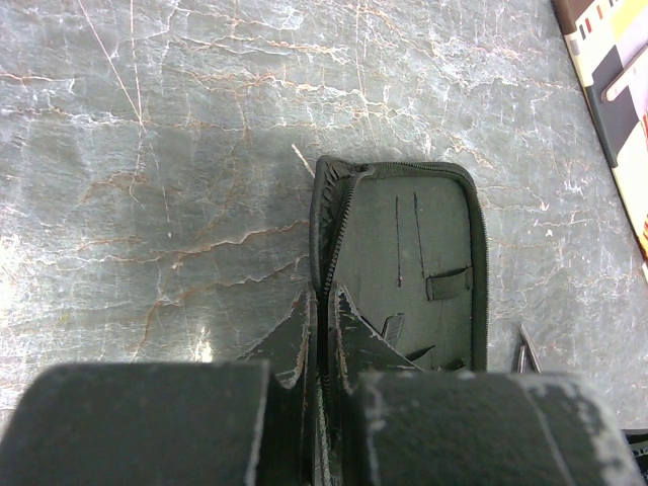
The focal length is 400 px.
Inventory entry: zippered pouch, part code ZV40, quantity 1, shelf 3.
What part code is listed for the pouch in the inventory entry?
The part code listed is ZV40.
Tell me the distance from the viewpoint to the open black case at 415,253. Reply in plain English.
It's roughly 254 millimetres from the lens.
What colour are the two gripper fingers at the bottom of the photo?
The gripper fingers are black.
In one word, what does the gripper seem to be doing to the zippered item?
Zipping
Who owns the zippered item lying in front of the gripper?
The photo can't show who owns it.
